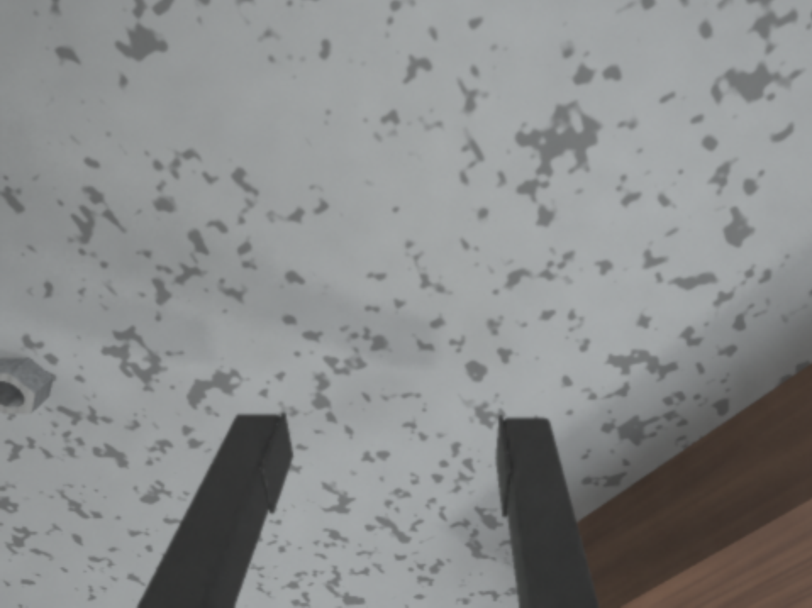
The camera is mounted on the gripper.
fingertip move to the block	right by 82 millimeters; down by 19 millimeters; back by 2 millimeters
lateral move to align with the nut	left by 93 millimeters
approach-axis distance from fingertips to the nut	17 millimeters
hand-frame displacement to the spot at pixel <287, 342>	left by 28 millimeters; up by 9 millimeters; forward by 22 millimeters
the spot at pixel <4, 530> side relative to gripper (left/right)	left
